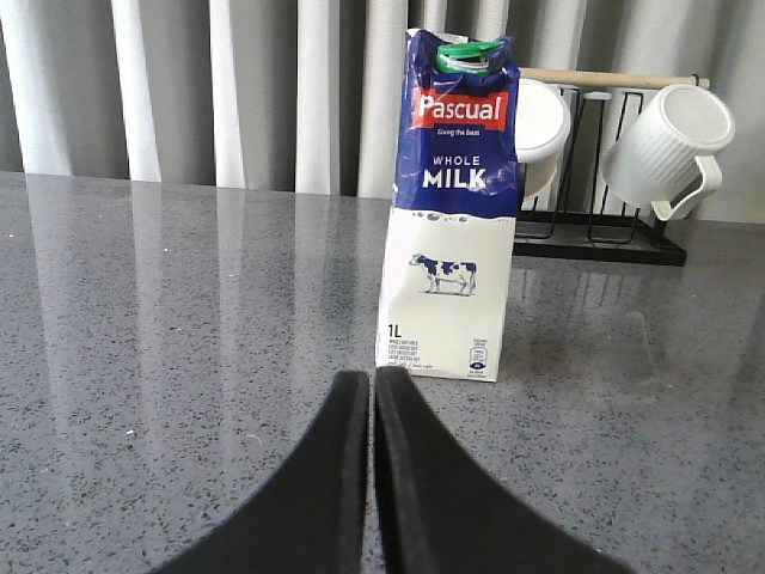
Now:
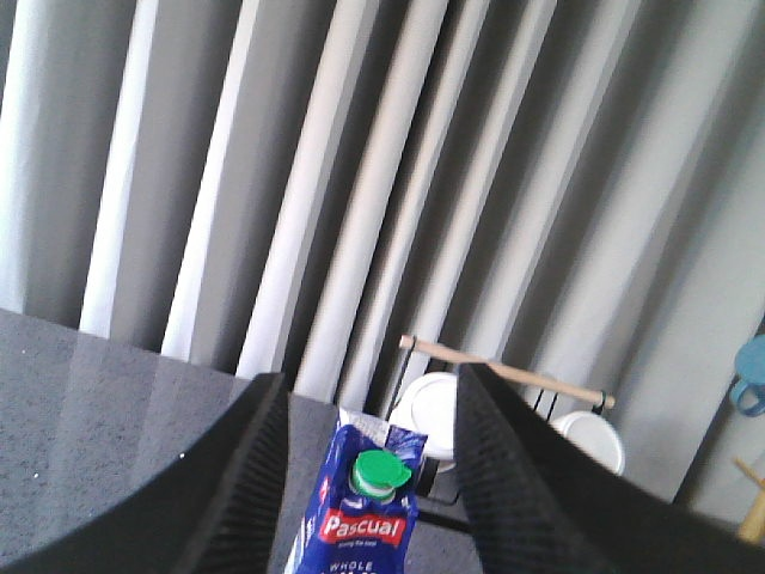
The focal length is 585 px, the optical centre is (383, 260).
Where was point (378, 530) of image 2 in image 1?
[478, 115]
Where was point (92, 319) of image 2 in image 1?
[140, 166]
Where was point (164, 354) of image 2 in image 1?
[219, 185]
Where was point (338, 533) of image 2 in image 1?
[435, 114]
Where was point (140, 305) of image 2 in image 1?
[183, 142]
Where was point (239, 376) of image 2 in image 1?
[299, 191]
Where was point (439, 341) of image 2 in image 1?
hidden
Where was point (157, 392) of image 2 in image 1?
[221, 206]
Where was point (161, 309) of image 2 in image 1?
[205, 147]
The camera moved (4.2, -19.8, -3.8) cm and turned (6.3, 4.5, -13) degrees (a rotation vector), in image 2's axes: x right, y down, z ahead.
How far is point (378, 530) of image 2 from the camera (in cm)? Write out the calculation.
Match in image 1: (478, 115)
Lens distortion: small
Corrected for the turn = (478, 115) rotated by (-6.3, -4.5, 13) degrees = (452, 201)
Shift in y = 201 - 530 = -329 px
Pixels from centre = 201 - 260 = -59 px
Depth = (focal length · move down - pixels from centre · move ahead) / shift = (585 · (-19.8) - (-59) · (-3.8)) / (-329) = (-11583 - 224.2) / (-329) = -11807.2 / (-329) = 35.9 cm
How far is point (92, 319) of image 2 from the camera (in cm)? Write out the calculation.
Match in image 1: (140, 166)
Lens distortion: small
Corrected for the turn = (140, 166) rotated by (-6.3, -4.5, 13) degrees = (110, 170)
Shift in y = 170 - 319 = -149 px
Pixels from centre = 170 - 260 = -90 px
Depth = (focal length · move down - pixels from centre · move ahead) / shift = (585 · (-19.8) - (-90) · (-3.8)) / (-149) = (-11583 - 342) / (-149) = -11925 / (-149) = 80.0 cm
